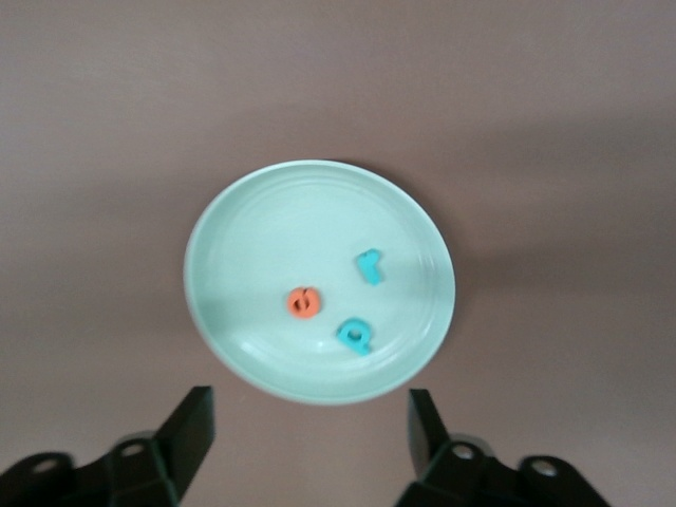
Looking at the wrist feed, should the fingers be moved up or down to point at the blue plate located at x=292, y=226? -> up
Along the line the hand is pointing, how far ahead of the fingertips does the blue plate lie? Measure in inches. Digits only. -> 5.9
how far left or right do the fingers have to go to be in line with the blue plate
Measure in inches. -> left 0.9
